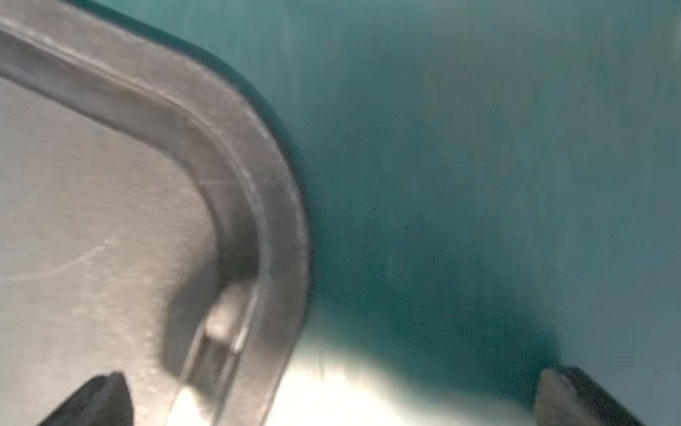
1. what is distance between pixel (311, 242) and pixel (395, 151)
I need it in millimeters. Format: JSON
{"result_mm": 26}
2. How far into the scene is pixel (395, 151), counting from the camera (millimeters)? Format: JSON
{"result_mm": 96}
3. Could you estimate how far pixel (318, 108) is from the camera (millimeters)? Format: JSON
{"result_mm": 96}
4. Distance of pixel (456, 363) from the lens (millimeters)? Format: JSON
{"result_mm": 104}
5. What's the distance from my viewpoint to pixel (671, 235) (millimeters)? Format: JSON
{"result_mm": 95}
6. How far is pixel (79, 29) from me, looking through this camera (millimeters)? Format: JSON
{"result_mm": 97}
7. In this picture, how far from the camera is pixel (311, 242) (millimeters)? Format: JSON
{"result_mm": 102}
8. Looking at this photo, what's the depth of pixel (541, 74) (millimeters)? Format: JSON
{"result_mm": 91}
